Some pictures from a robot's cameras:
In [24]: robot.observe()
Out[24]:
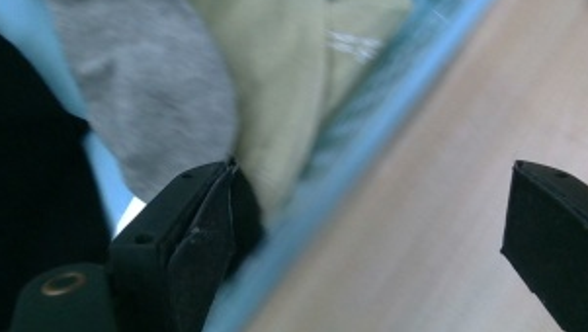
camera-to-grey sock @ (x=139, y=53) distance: 7.0 in
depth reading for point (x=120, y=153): 7.2 in
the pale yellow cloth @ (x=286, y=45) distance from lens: 7.2 in
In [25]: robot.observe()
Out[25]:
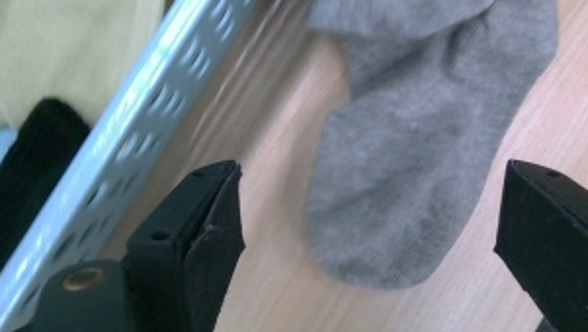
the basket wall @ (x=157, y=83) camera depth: 3.4 in
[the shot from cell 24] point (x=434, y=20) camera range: 6.4 in
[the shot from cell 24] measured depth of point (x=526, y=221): 3.4 in
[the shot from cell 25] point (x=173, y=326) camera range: 2.9 in
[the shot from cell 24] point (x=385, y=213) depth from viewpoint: 8.2 in
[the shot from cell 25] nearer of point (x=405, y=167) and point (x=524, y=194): Point (x=524, y=194)
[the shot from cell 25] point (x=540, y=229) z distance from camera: 3.2 in
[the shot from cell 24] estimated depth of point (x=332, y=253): 8.1 in
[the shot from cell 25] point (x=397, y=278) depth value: 6.5 in
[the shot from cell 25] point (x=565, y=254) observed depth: 2.9 in
